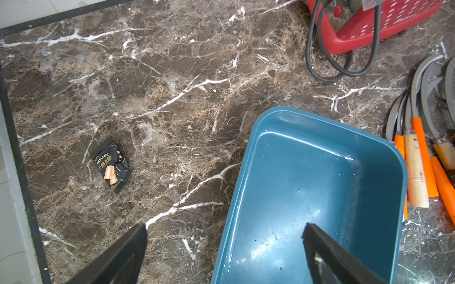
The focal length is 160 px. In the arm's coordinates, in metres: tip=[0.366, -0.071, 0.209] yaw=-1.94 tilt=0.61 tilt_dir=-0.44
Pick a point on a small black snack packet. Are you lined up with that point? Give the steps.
Small black snack packet: at (112, 167)
Where the gripper would land if lowered vertically: (220, 186)
Offset right in the image ≈ -0.180 m
Offset up in the image ≈ 0.033 m
Image right, in the arm's axes = (cos(yaw), sin(yaw)) = (cos(-1.94), sin(-1.94)) = (-0.361, -0.933)
Image up, in the arm's axes = (-sin(yaw), cos(yaw)) = (0.933, -0.361)
Move = offset right × image right + offset up × image up = -0.180 × (-0.361, -0.933) + 0.033 × (0.933, -0.361) = (0.096, 0.156) m
New position = tip + move = (0.366, -0.071) + (0.096, 0.156) = (0.462, 0.085) m
Distance to move = √(0.096² + 0.156²) = 0.183 m
Lined up (within 0.02 m)? 0.183 ≥ 0.02, so no
